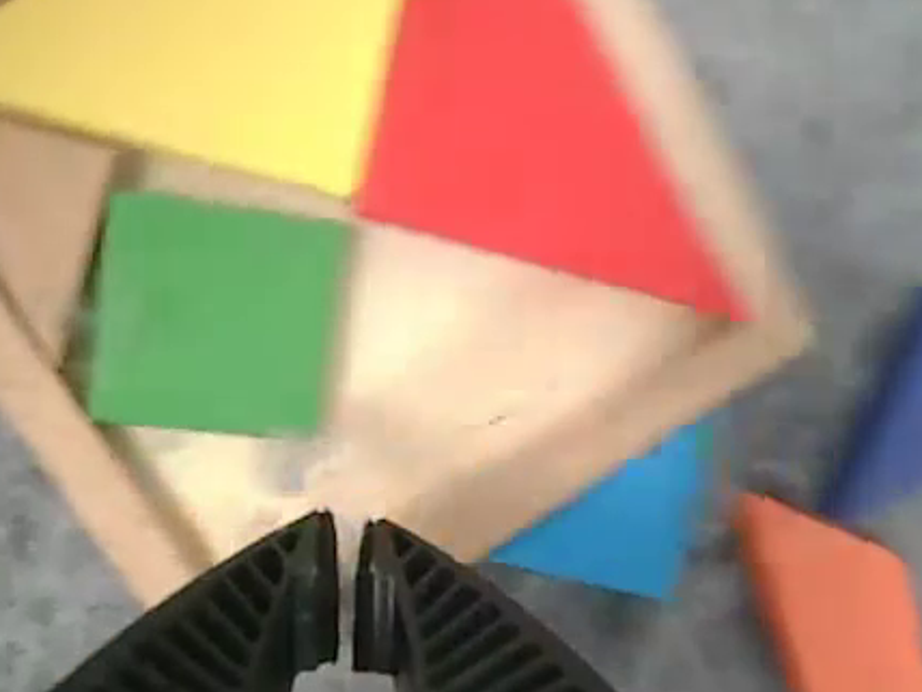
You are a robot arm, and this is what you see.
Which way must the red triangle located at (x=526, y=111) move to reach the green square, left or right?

left

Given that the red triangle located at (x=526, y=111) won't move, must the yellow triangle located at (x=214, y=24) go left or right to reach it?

right

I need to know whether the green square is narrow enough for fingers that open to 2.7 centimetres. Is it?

no

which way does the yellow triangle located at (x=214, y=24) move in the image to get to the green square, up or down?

down

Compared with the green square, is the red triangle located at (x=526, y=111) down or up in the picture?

up

